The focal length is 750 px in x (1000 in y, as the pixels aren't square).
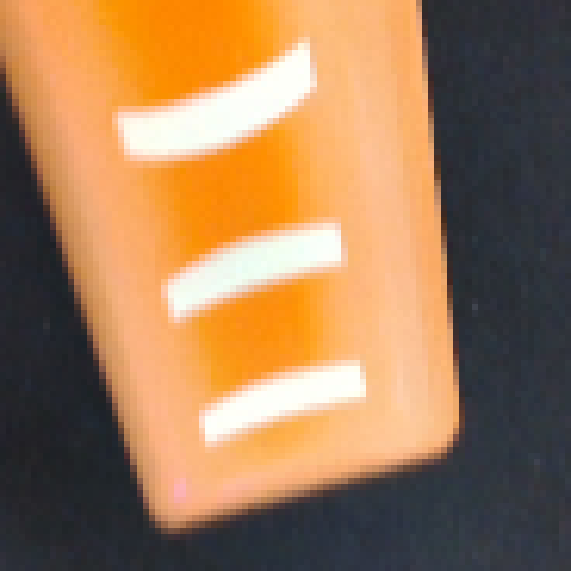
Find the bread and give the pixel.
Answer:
(238, 176)

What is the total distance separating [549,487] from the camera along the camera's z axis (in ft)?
0.439

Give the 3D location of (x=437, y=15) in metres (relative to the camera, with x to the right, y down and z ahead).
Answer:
(0.020, -0.026, 0.098)

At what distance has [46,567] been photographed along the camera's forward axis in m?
0.136

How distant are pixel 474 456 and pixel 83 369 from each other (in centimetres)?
6.6

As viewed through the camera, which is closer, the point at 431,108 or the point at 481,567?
the point at 431,108

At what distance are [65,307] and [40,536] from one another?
0.121 ft

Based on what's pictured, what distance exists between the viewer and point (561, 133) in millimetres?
107

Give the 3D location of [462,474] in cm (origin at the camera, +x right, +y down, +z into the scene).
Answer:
(3.0, 2.4, 13.2)

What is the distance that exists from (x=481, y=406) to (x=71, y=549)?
73mm

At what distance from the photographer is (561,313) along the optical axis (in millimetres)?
119

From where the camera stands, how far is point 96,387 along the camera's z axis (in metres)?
0.121

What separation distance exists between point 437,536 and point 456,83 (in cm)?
6.4

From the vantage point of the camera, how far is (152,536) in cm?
13.4

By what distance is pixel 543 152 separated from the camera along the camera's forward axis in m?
0.108

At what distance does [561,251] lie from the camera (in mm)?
114
